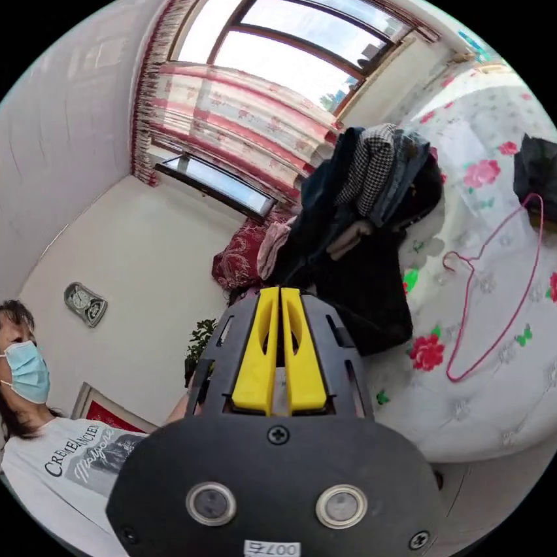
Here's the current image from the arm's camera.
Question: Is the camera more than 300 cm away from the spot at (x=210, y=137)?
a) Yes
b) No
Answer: b

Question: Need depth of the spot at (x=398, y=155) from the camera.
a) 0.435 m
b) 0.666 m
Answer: a

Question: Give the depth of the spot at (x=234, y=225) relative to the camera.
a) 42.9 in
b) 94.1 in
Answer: b

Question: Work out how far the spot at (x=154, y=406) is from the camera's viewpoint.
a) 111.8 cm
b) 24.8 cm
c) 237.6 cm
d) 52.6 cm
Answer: a

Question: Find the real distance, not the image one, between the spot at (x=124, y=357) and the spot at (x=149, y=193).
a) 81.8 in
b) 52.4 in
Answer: a

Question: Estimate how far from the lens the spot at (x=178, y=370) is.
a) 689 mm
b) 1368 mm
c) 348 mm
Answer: b

